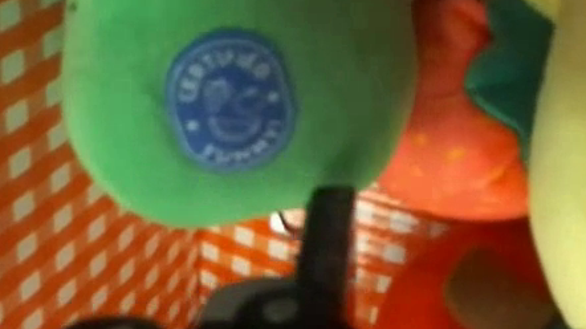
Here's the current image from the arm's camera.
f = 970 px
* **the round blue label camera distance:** 15.7 cm
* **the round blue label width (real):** 2.0 cm
